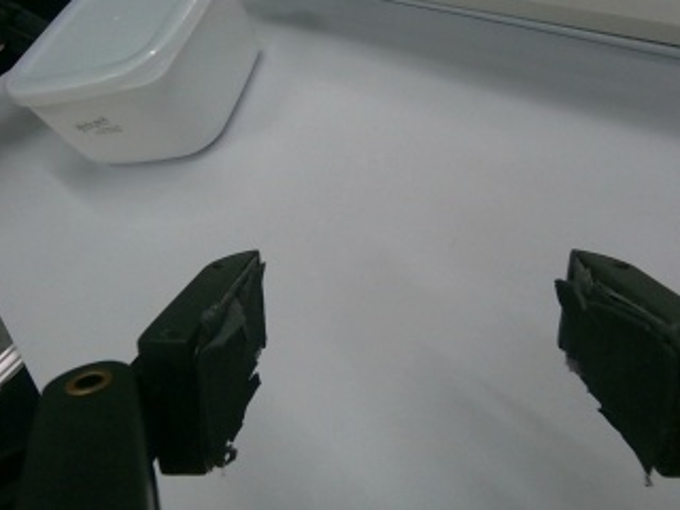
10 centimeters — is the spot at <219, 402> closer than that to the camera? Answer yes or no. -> Yes
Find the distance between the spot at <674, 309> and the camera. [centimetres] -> The camera is 6.9 centimeters from the spot at <674, 309>.
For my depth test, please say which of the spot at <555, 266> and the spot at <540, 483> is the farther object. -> Looks like the spot at <555, 266>.
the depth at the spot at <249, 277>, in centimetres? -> Looks like 9.2 centimeters.
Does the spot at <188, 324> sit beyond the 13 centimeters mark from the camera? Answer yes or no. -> No
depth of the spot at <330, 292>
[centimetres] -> 19.5 centimeters or so.
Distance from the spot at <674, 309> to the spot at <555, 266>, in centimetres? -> My estimate is 10.2 centimeters.
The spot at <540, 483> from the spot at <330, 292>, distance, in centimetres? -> Around 10.3 centimeters, point to point.
